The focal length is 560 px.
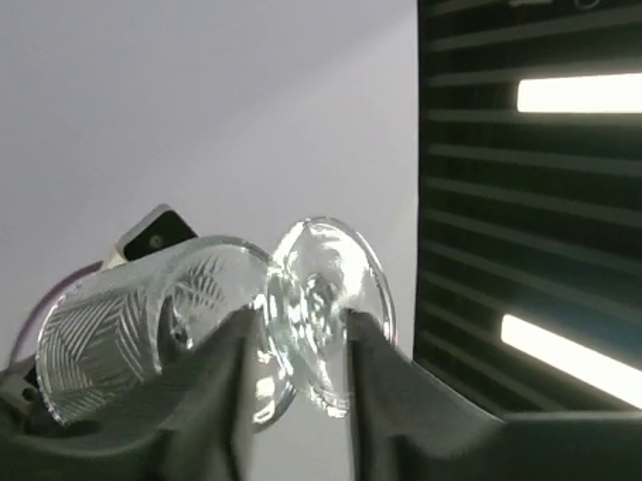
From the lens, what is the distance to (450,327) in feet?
8.87

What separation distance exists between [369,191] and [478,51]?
6.190ft

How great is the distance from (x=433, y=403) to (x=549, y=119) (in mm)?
2200

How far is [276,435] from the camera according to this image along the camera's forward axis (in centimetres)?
78.6

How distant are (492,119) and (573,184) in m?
0.48

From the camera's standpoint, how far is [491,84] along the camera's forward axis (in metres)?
2.33

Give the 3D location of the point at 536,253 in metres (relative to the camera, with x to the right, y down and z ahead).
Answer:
(0.854, 0.054, 2.180)

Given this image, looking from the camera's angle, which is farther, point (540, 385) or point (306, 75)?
point (540, 385)

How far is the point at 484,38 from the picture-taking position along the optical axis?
91.98 inches

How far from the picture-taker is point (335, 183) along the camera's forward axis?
0.77 metres

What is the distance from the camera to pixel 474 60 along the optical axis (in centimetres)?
244.6

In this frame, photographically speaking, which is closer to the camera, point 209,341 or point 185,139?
point 209,341

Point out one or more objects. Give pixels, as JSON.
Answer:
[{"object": "glass", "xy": [140, 328]}]

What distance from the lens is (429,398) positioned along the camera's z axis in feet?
0.28

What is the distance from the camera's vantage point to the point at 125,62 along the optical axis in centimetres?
62.7

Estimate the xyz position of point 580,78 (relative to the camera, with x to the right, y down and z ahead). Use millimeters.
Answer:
(907, -565, 1924)

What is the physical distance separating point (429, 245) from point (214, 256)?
2684 millimetres

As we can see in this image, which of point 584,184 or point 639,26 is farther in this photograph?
point 584,184
